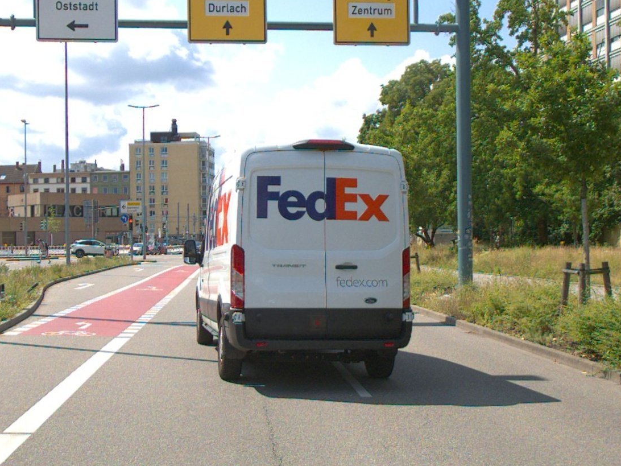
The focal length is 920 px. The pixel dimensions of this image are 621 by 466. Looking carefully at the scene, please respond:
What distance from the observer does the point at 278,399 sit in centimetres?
914

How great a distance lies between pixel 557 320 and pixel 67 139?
118 ft

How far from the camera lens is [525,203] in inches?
1961

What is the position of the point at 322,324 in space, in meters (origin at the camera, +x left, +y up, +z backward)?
(-0.12, -0.89, -9.38)

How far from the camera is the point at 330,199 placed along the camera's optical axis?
9382 mm

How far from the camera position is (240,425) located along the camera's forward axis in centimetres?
766

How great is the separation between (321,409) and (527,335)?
663cm

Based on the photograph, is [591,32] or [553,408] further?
[591,32]

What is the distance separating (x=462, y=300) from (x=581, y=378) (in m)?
8.08

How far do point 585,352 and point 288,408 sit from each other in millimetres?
5330

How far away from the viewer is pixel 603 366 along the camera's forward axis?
11.1 m

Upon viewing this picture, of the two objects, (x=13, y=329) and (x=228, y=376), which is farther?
(x=13, y=329)

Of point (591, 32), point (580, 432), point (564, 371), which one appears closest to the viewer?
point (580, 432)

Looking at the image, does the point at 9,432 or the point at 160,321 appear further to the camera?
the point at 160,321

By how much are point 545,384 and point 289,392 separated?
2.94m

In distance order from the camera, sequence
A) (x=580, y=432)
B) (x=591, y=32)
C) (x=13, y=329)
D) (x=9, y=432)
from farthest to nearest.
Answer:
(x=13, y=329) > (x=591, y=32) > (x=580, y=432) > (x=9, y=432)

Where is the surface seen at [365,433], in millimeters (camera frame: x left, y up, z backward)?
(-445, -1557, -7509)

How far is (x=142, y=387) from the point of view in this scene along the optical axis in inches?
384

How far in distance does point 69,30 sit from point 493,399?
544 inches

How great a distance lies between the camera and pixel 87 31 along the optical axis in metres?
19.7

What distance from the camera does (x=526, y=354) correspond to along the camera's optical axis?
43.2 ft

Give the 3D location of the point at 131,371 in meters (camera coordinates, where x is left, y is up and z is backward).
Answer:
(2.15, -1.59, -10.93)

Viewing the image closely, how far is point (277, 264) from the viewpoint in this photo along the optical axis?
928 centimetres
